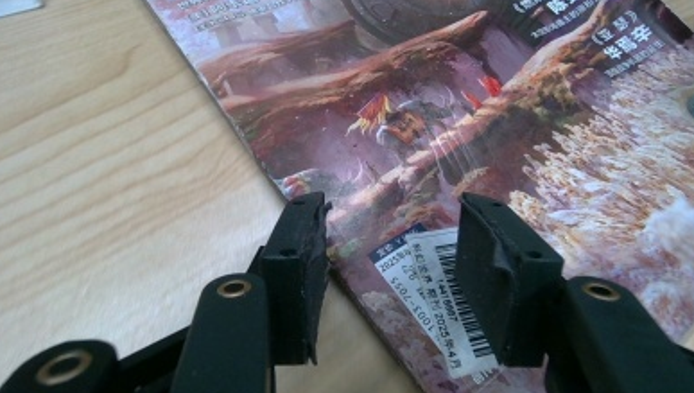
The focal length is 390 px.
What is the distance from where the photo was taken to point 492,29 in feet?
0.55

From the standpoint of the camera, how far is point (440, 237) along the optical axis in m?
0.10

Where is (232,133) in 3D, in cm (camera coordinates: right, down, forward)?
(-4.1, -2.2, 14.0)

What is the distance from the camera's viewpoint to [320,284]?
8.9 cm

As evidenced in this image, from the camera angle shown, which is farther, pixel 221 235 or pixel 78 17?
pixel 78 17

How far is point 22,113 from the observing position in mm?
139

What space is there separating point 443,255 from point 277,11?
13.3 centimetres

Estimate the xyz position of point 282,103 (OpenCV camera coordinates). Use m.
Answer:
(-0.024, -0.035, 0.146)

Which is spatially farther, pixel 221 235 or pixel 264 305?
pixel 221 235

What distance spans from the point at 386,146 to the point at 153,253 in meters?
0.08

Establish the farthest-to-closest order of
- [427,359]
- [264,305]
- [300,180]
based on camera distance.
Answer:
[300,180]
[427,359]
[264,305]

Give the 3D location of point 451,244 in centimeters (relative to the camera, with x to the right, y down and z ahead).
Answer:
(2.7, 1.3, 10.0)

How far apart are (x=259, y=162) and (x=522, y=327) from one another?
95 millimetres

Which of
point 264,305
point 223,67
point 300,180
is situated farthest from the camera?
point 223,67

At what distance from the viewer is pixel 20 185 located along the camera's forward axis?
4.85 inches

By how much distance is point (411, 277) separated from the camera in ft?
0.31

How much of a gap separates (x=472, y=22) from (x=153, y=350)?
0.17 metres

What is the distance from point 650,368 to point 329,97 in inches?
4.85

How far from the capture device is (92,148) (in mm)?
133

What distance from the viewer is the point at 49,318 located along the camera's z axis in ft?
0.33

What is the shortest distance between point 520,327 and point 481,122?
0.273 feet

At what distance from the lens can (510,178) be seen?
0.12 meters
